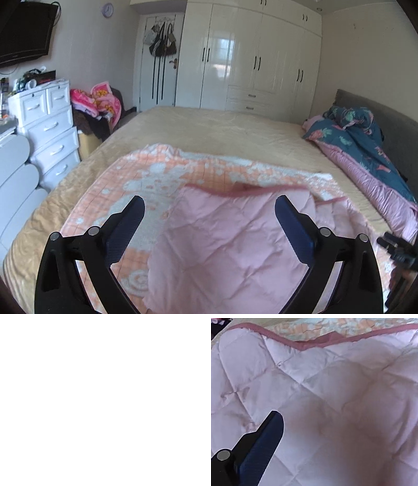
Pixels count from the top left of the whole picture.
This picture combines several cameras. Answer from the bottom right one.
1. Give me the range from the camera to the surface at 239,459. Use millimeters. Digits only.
78
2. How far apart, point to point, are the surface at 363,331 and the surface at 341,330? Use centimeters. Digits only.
6.5
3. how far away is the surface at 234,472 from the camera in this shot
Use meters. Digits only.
0.074
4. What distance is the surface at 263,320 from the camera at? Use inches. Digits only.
34.2
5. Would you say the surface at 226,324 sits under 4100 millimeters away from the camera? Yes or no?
Yes
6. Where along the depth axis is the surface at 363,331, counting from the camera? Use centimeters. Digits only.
49.3
